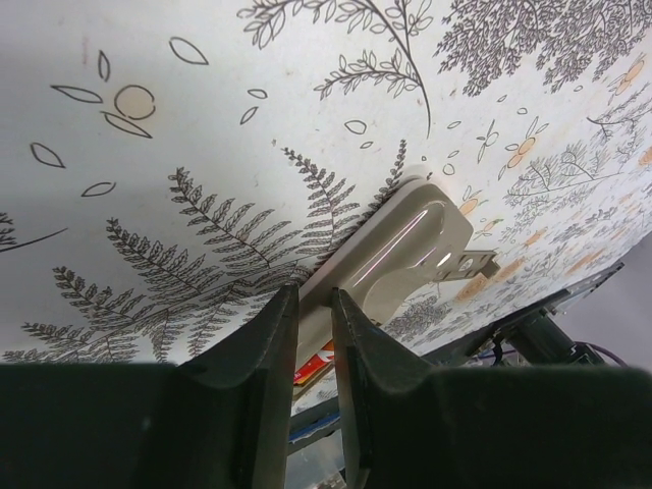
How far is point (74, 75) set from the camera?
0.068 metres

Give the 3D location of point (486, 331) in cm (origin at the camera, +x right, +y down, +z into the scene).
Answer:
(20.6, 10.2, 48.6)

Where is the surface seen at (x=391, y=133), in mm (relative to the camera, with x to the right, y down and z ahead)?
(23, -35, 123)

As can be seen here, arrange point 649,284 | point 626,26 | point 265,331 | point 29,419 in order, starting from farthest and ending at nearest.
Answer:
point 649,284, point 626,26, point 265,331, point 29,419

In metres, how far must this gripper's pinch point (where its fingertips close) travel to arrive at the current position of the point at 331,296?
0.015

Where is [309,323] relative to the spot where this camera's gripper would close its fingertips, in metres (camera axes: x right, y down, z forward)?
(-0.002, 0.011, 0.003)

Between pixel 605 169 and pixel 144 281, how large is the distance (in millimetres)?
289

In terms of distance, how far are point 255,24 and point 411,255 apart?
109 mm

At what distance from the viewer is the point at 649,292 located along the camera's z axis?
658 millimetres

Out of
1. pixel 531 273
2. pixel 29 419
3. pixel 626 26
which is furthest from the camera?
pixel 531 273

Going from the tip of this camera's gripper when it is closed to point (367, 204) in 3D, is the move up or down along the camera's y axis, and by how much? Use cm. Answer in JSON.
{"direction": "up", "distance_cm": 3.4}

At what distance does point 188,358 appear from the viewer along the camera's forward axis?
0.156 meters

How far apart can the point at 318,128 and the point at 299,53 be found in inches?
0.88

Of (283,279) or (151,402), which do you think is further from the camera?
(283,279)

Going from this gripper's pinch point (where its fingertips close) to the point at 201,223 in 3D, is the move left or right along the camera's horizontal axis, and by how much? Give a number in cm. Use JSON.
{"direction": "left", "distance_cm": 3.0}

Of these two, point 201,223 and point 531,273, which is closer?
point 201,223

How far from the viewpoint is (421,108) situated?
4.75 inches

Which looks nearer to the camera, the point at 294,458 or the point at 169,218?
the point at 169,218

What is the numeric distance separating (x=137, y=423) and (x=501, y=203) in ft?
0.696

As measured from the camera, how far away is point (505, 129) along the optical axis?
0.513ft

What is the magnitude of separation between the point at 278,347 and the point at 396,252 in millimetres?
79

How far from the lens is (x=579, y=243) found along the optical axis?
0.389m

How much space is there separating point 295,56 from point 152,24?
0.100 feet

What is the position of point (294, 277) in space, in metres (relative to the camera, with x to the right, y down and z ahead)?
(-0.009, 0.011, 0.154)

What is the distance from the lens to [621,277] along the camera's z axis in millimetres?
686

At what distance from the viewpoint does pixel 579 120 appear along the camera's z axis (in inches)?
7.30

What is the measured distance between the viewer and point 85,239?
0.304ft
